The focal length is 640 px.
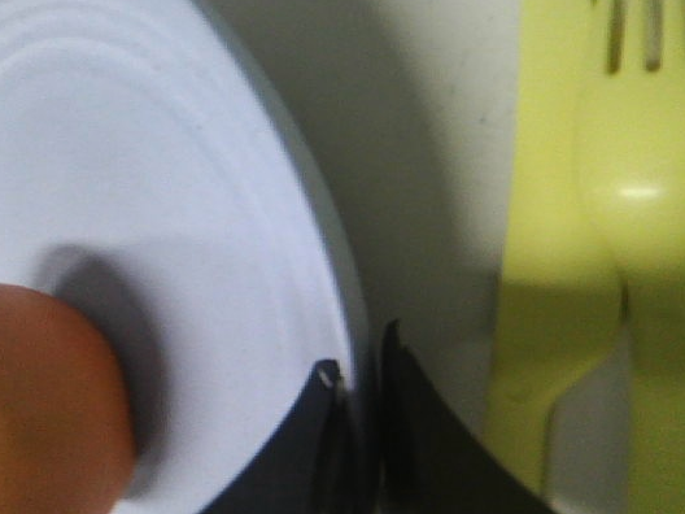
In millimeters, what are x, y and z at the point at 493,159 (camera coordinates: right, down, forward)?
(29, -19, 120)

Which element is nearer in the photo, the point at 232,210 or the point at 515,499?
the point at 515,499

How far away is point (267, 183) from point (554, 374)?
0.07 metres

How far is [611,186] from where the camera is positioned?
101 millimetres

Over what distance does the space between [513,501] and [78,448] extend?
4.24 inches

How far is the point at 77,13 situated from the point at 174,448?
107 mm

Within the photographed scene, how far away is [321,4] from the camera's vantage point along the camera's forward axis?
143 mm

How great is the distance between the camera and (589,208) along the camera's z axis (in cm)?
10.4

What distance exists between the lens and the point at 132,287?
163 millimetres

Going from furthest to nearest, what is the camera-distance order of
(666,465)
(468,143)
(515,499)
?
(468,143) → (666,465) → (515,499)

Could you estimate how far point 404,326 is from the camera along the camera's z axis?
13.3 centimetres

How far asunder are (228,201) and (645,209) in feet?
0.27

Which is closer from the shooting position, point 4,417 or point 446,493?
point 446,493

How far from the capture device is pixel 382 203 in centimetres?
13.6

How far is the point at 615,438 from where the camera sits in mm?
108

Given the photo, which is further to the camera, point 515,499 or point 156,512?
point 156,512

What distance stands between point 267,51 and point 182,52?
28mm

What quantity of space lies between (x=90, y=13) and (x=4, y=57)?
37mm

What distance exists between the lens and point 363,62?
13.7 cm

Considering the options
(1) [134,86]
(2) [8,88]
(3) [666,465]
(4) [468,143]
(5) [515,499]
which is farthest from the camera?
(2) [8,88]

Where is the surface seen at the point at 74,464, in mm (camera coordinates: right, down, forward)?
(-59, 45, 144)

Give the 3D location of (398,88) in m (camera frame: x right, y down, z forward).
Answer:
(0.012, -0.035, 0.132)

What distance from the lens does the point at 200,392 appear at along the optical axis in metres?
0.16
